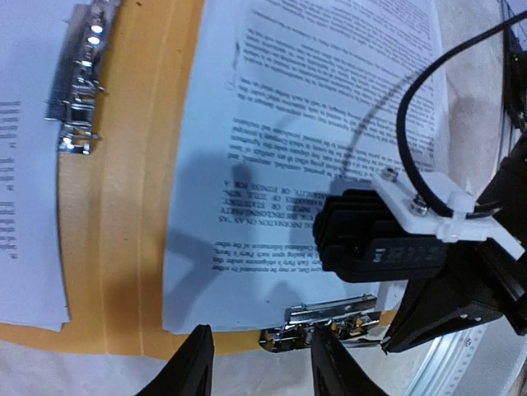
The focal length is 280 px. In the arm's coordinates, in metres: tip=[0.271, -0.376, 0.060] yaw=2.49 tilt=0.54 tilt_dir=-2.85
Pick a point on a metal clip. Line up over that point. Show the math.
Metal clip: pixel (76, 88)
Going straight down, the gripper lands at: (230, 293)
Error right in the picture ≈ -0.082 m
Error up in the picture ≈ 0.104 m
Picture right, in the arm's axes = (cos(yaw), sin(yaw)) = (cos(2.49), sin(2.49)) = (-0.795, 0.606)
Picture up, in the arm's axes = (-sin(yaw), cos(yaw)) = (-0.606, -0.795)
Move = error right × picture right + error up × picture up = -0.082 × (-0.795, 0.606) + 0.104 × (-0.606, -0.795) = (0.002, -0.132) m
Goal = tip + move = (0.271, -0.376) + (0.002, -0.132) = (0.273, -0.508) m
Distance to move = √(0.002² + (-0.132)²) = 0.132 m
Lined up before the move (within 0.02 m)? 0.132 ≥ 0.02, so no
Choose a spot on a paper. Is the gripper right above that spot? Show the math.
Paper: pixel (299, 82)
Going straight down, the gripper lands at: (230, 293)
Error right in the picture ≈ 0.040 m
Error up in the picture ≈ 0.116 m
Picture right, in the arm's axes = (cos(yaw), sin(yaw)) = (cos(2.49), sin(2.49)) = (-0.795, 0.606)
Picture up, in the arm's axes = (-sin(yaw), cos(yaw)) = (-0.606, -0.795)
Move = error right × picture right + error up × picture up = 0.040 × (-0.795, 0.606) + 0.116 × (-0.606, -0.795) = (-0.102, -0.068) m
Goal = tip + move = (0.271, -0.376) + (-0.102, -0.068) = (0.169, -0.444) m
Distance to move = √((-0.102)² + (-0.068)²) = 0.123 m
Lined up (within 0.02 m)? 0.123 ≥ 0.02, so no
